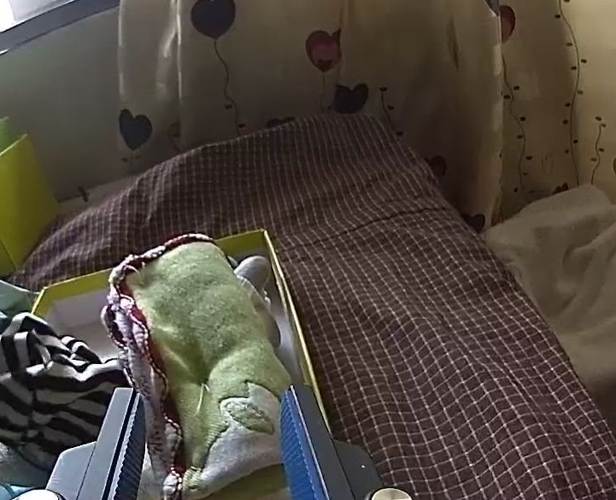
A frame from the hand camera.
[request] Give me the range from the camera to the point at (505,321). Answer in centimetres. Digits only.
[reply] 26.2
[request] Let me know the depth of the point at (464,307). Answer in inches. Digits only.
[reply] 11.0
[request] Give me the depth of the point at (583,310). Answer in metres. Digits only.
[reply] 0.460
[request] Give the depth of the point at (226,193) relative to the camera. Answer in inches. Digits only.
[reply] 16.5
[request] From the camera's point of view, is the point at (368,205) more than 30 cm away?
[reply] Yes.
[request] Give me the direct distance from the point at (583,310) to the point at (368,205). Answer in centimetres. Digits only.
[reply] 25.3
